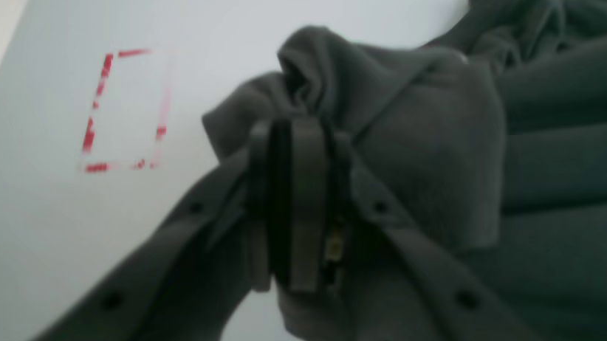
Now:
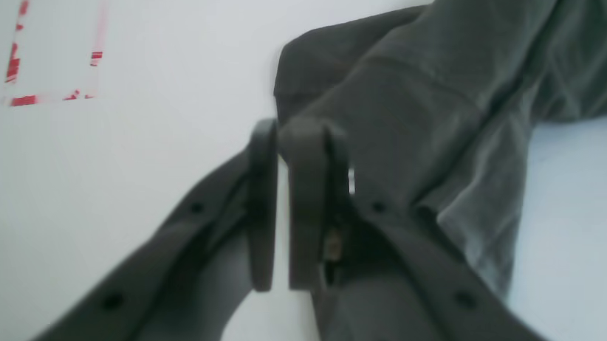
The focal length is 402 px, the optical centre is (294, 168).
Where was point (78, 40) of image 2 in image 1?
[145, 118]
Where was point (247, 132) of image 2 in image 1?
hidden
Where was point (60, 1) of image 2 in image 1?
[131, 83]
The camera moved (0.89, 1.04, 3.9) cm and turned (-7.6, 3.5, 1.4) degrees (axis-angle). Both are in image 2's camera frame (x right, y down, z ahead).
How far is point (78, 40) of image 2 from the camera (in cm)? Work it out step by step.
Same point in image 1: (145, 118)
Lens distortion: small
With the camera's turn undone = (145, 118) rotated by (7.6, -3.5, -1.4) degrees = (110, 65)
Parallax in x = 110 - 78 = 32 px
Pixels from centre = 110 - 294 = -184 px
Depth = (focal length × move right - pixels from centre × move ahead) / parallax = (402 × 0.89 - (-184) × 3.9) / 32 = (357.78 - (-717.6)) / 32 = 1075.38 / 32 = 33.6 cm
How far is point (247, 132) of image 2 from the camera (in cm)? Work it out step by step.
Same point in image 1: hidden, so can't triangulate
Depth ≈ 27.6 cm
